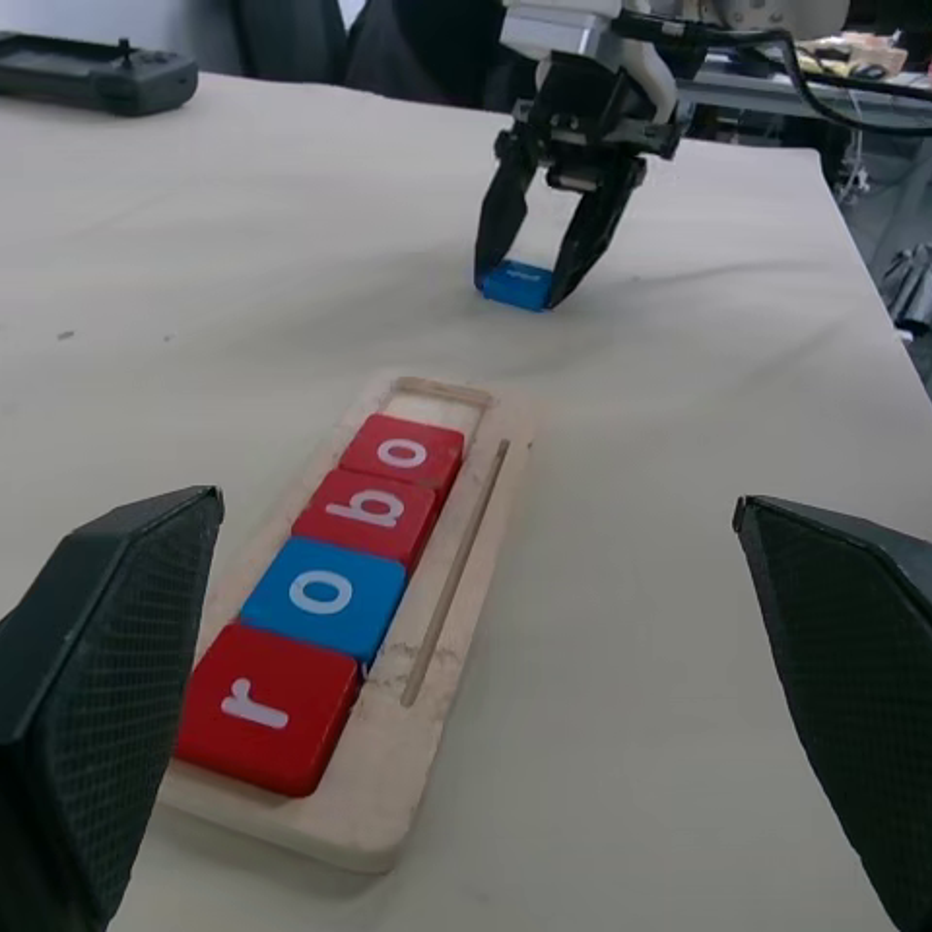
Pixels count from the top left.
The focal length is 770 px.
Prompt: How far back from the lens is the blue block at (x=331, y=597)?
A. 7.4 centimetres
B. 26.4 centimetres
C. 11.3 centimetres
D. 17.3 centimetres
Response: D.

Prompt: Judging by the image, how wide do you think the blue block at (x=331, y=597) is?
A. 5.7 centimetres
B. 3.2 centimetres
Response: B.

